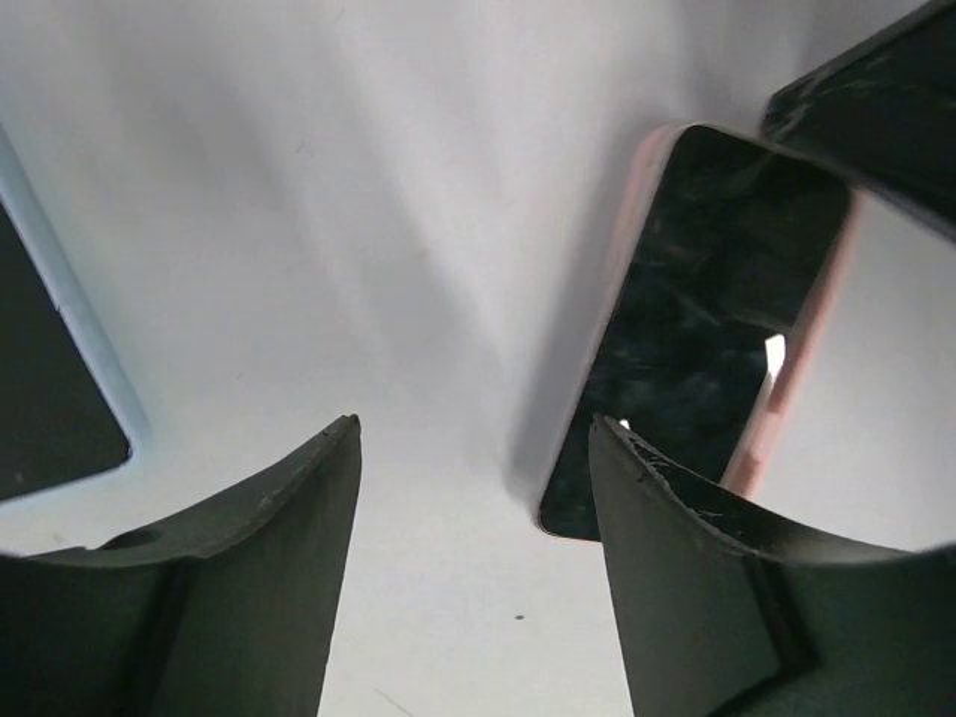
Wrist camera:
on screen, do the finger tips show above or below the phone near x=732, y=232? Below
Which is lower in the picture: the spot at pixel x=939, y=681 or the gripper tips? The spot at pixel x=939, y=681
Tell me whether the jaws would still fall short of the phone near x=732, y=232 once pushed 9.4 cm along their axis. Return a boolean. False
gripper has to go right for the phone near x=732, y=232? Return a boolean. True
